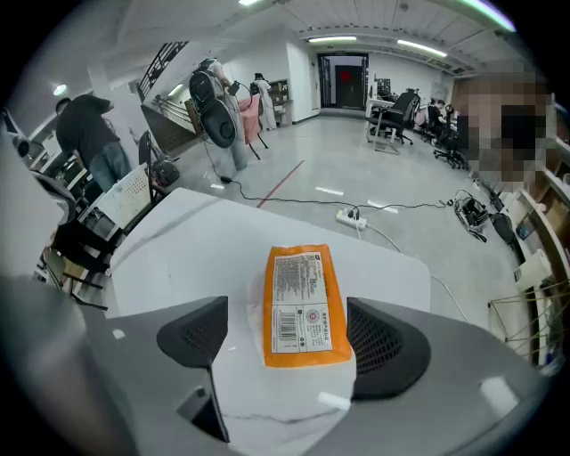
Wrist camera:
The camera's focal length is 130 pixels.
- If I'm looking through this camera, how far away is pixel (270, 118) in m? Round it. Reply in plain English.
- The z-distance from the camera to pixel (270, 118) is 2.7 m.
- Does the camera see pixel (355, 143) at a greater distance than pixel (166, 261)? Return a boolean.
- true
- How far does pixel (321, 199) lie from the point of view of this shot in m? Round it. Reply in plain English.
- Pixel (321, 199) sits 1.0 m from the camera.
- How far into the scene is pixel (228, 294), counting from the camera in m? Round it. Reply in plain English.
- Pixel (228, 294) has a depth from the camera of 0.2 m.
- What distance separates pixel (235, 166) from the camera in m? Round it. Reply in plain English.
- Pixel (235, 166) is at a depth of 1.5 m.
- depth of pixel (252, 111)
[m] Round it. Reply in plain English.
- From the lens, pixel (252, 111) is about 1.4 m away.
